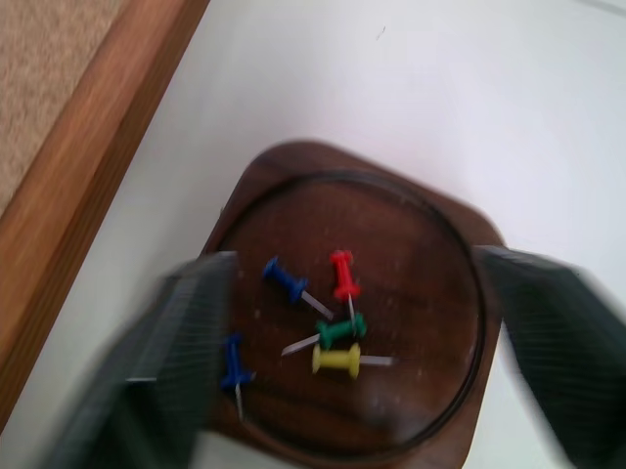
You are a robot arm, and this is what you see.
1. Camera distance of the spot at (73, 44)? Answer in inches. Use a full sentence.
The spot at (73, 44) appears at a camera distance of 4.9 inches.
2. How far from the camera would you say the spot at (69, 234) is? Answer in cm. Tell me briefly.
The spot at (69, 234) sits 10.6 centimetres from the camera.
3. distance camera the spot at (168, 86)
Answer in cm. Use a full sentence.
In camera coordinates, the spot at (168, 86) has a depth of 13.3 centimetres.
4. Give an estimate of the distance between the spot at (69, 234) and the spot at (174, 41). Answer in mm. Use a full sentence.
The straight-line distance between the spot at (69, 234) and the spot at (174, 41) is 75 millimetres.
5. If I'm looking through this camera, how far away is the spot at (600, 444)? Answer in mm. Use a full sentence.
Measured from the camera, the spot at (600, 444) is 63 millimetres away.
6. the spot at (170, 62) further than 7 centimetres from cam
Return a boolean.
True
